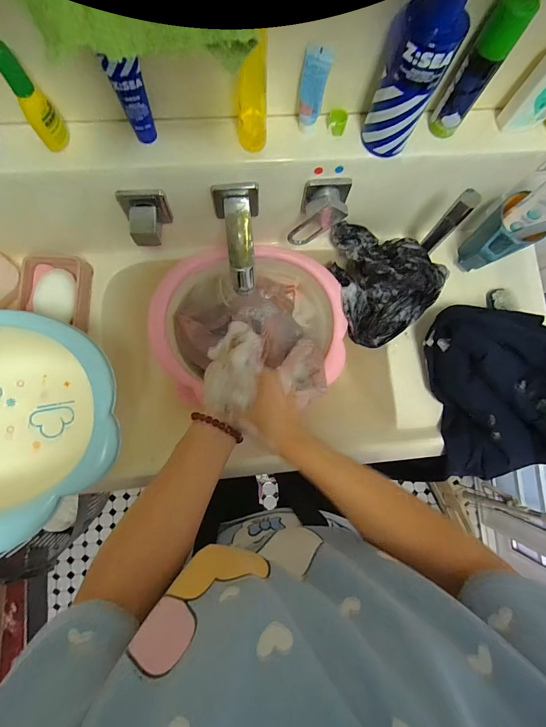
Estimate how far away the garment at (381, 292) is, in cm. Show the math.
Opposite edges: (366, 228), (366, 348)
True size ≈ 18.8 cm
Size in pixels = 348 - 228 = 120 px
Focal length ≈ 340 px
Depth = focal length * true size / size in pixels = 340 * 18.8 / 120 = 53.3 cm
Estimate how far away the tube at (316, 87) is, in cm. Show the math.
Opposite edges: (320, 46), (304, 128)
True size ≈ 8.9 cm
Size in pixels = sqrt((320 - 304)^2 + (128 - 46)^2) = 84 px
Depth = focal length * true size / size in pixels = 340 * 8.9 / 84 = 36.0 cm
